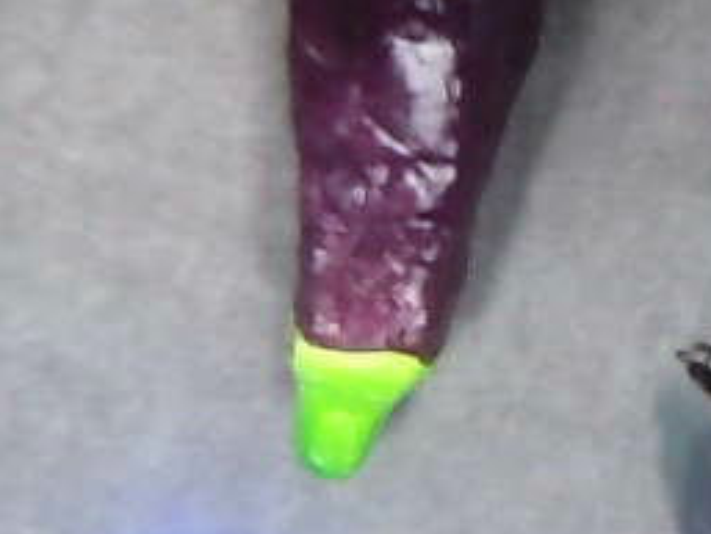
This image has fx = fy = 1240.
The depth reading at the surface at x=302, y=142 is 0.175 meters.
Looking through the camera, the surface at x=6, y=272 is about 0.223 meters away.
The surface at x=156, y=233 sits 0.215 meters from the camera.
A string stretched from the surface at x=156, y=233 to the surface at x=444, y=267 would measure 0.059 meters.
